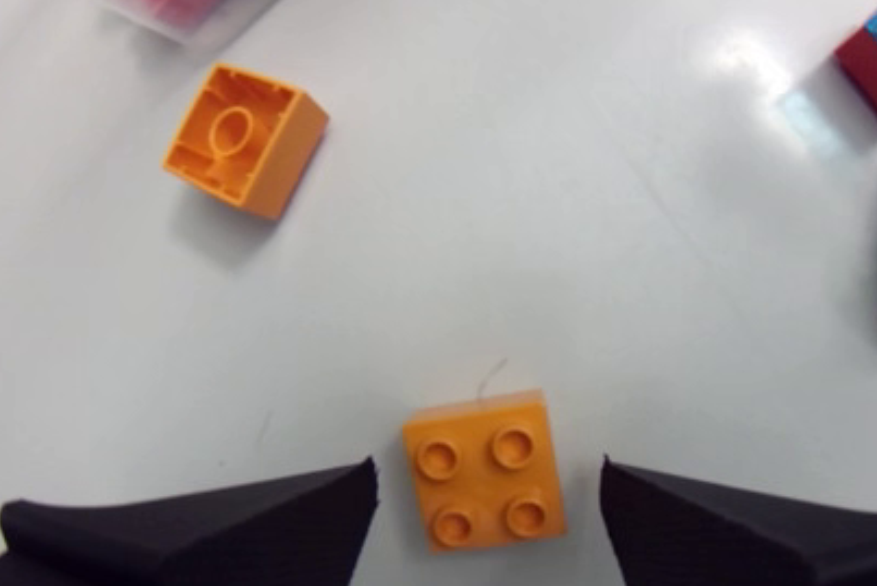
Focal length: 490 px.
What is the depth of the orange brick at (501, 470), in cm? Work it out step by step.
Actual size ≈ 3.0 cm
Edges: (416, 485), (553, 461)
Size in pixels = √((553 - 416)² + (485 - 461)²) = 139 px
Depth = focal length · actual size / size in pixels = 490 · 3.0 / 139 = 10.6 cm
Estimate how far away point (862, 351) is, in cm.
11.2
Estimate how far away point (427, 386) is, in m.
0.123
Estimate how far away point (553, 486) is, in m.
0.103
